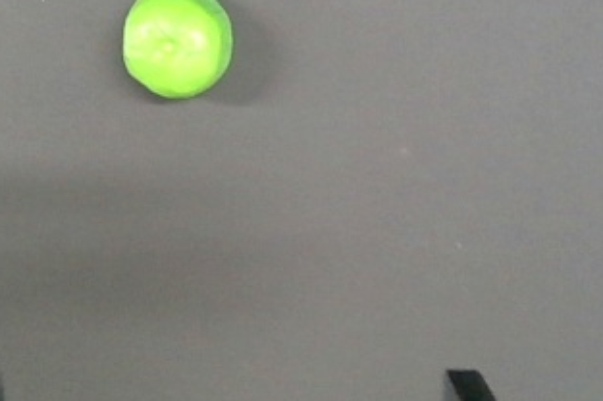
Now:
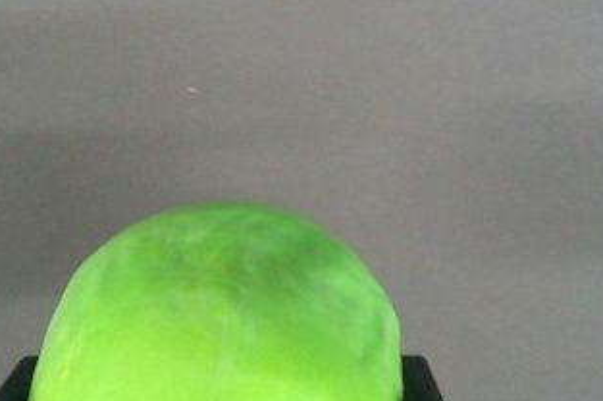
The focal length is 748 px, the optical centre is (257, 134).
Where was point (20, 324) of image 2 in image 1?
out of view
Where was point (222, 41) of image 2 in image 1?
out of view
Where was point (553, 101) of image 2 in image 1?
[254, 31]
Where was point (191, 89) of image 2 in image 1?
[39, 3]
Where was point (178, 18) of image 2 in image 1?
out of view
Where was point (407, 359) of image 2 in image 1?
on the gripper
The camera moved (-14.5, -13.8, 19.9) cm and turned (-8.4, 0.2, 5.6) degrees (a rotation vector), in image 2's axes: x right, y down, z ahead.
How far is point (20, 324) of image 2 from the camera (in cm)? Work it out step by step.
In image 1: out of view, so can't triangulate
Estimated depth ≈ 36.9 cm
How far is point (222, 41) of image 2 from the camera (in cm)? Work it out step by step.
In image 1: out of view, so can't triangulate
Estimated depth ≈ 31.6 cm
